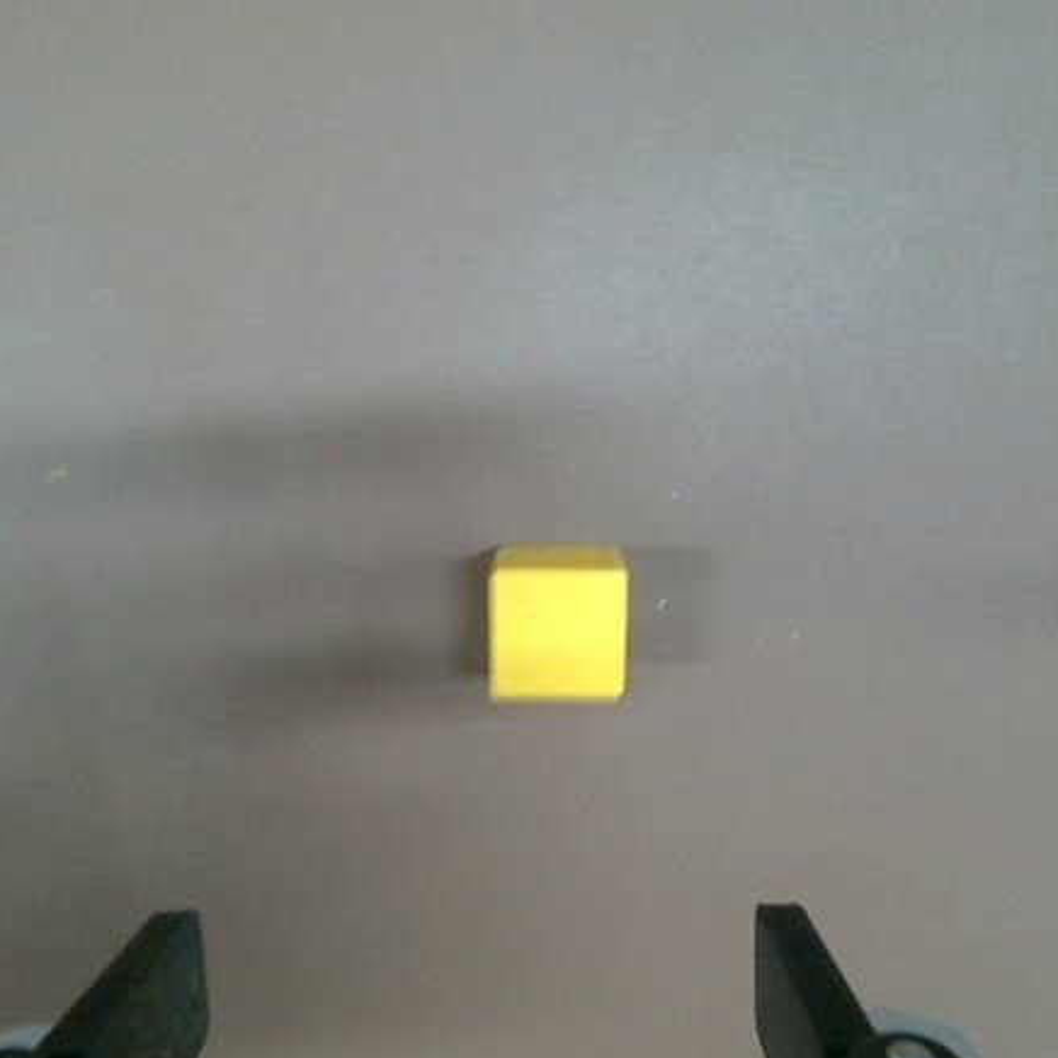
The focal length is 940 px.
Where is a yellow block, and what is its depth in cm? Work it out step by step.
Position in the image: (554, 593)
Opposite edges: (491, 622), (627, 622)
Apparent size = 627 - 491 = 136 px
Actual size ≈ 5.0 cm
Depth = focal length · actual size / apparent size = 940 · 5.0 / 136 = 34.6 cm
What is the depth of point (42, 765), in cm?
40.8
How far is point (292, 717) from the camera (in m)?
0.403
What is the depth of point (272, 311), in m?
0.366
